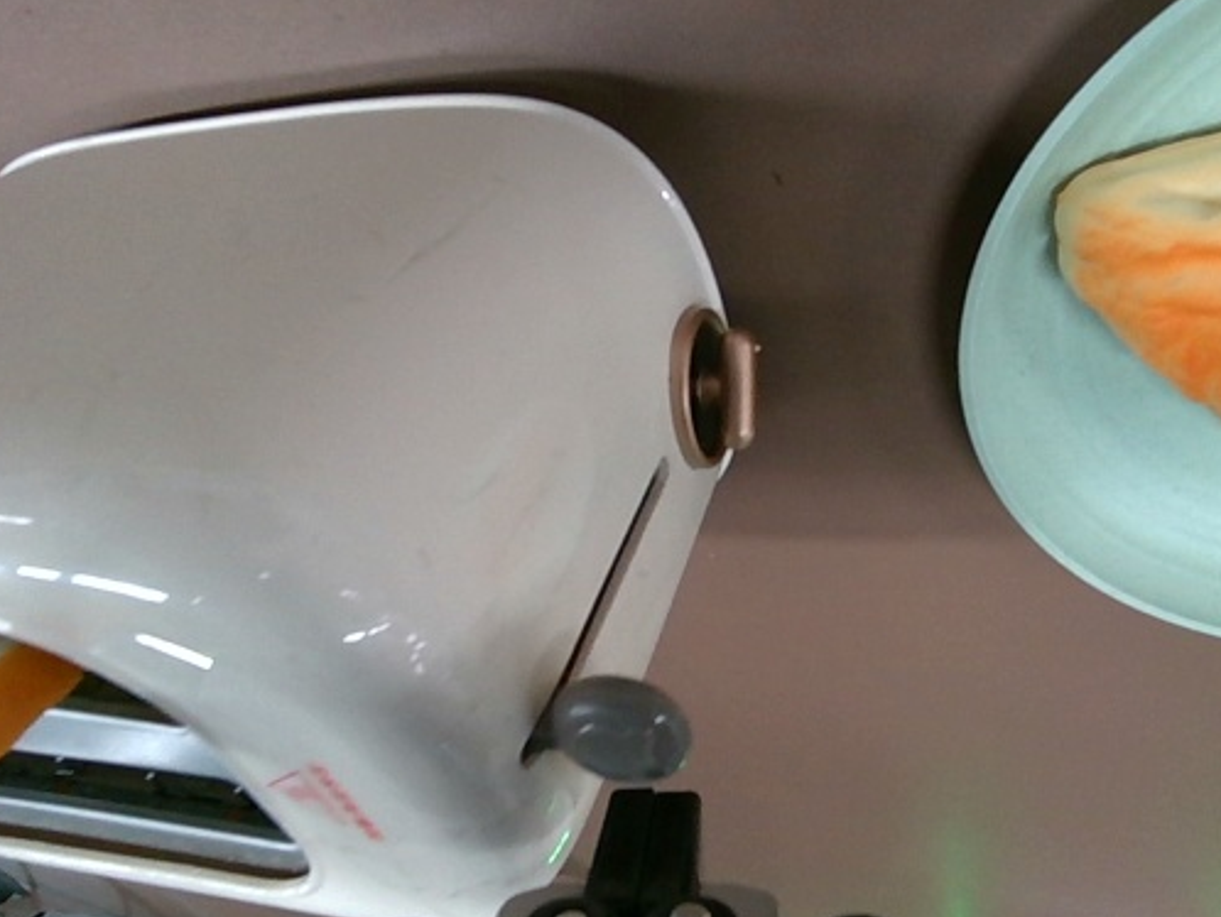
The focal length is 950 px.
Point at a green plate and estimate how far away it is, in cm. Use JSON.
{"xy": [1121, 476], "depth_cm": 26.6}
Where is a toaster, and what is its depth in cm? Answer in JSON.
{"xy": [337, 410], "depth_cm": 14.6}
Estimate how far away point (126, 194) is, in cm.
21.4
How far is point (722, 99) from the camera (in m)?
0.227
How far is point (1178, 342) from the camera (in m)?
0.200
